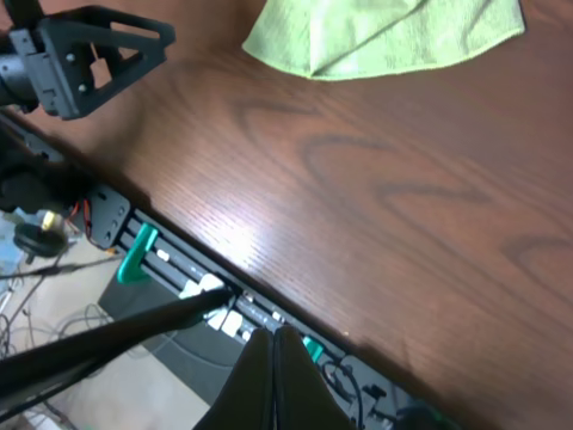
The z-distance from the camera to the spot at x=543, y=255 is 38.1 cm.
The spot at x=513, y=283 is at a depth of 38.7 cm.
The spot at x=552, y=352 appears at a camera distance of 37.6 cm.
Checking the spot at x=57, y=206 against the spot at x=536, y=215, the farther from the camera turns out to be the spot at x=57, y=206.
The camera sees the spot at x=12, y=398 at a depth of 18.0 cm.
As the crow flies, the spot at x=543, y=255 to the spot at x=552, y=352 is 9.2 cm.
